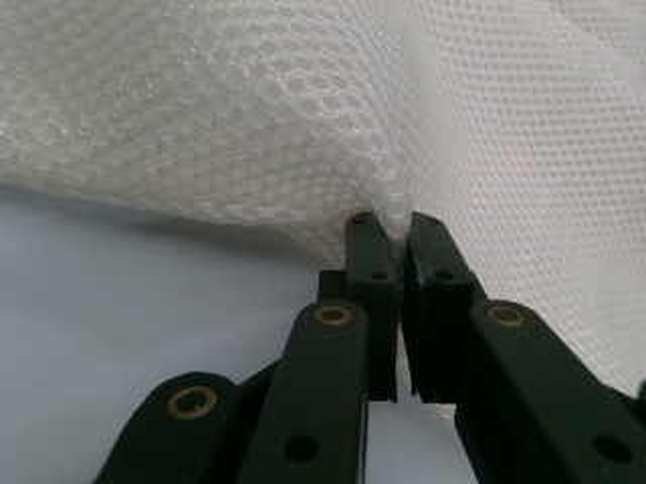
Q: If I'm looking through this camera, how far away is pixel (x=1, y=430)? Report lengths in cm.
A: I'd say 12 cm.
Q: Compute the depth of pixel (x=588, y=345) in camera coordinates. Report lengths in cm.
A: Around 17 cm.
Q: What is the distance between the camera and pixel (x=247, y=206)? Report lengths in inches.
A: The depth is 5 in.
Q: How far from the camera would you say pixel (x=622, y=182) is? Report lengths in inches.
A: Pixel (x=622, y=182) sits about 7 in away.
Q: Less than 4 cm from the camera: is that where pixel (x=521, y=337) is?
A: no
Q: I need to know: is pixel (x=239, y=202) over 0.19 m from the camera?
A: no
